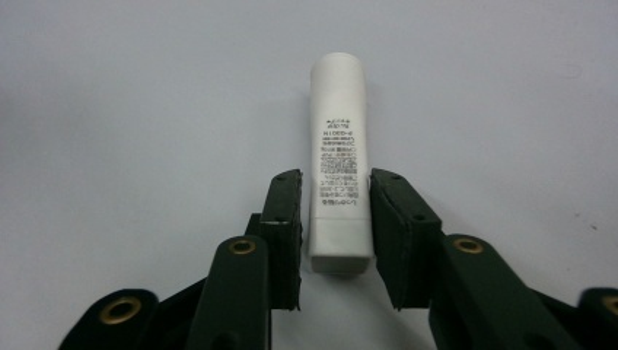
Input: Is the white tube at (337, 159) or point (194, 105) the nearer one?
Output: The white tube at (337, 159)
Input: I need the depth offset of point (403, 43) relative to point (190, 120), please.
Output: About 0.029m
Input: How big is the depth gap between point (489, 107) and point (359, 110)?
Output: About 0.050m
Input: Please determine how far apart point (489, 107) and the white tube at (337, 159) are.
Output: About 0.101m
